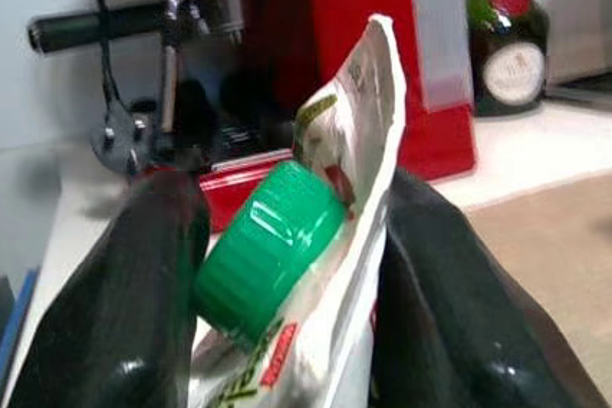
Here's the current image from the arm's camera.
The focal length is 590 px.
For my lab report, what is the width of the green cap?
~12 millimeters.
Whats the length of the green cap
~25 millimeters.
